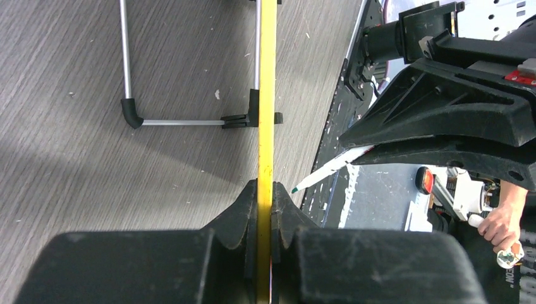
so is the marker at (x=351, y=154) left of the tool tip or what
no
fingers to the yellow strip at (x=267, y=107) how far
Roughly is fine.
5 centimeters
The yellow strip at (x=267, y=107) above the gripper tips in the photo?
yes
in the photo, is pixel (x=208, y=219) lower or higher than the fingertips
lower
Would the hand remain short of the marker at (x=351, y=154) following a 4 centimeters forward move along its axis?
yes
